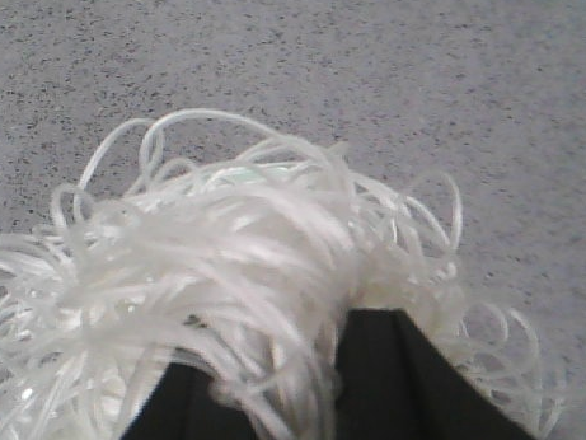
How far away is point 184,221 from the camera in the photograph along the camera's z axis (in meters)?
0.13

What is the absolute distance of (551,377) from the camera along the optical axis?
0.35 m

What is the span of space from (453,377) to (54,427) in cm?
10.5

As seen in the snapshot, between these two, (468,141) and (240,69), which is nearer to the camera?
(468,141)

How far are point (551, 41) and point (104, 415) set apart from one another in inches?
16.67

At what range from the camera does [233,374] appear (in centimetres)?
9.3

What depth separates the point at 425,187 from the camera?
0.40 metres

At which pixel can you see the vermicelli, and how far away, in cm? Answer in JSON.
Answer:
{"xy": [212, 308], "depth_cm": 10.8}

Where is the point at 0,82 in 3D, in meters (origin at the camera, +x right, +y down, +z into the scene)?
(-0.205, -0.097, 0.435)

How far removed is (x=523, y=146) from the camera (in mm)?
411

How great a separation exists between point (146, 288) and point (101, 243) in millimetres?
31

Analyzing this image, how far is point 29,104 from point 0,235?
10.2 centimetres

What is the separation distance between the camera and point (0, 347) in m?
0.18

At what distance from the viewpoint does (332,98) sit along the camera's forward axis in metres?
0.43

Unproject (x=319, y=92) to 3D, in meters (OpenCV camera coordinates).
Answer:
(0.019, -0.089, 0.431)

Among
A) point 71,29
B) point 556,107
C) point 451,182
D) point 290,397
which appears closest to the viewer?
point 290,397

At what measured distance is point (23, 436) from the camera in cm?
15.9

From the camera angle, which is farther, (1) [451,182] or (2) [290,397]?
(1) [451,182]
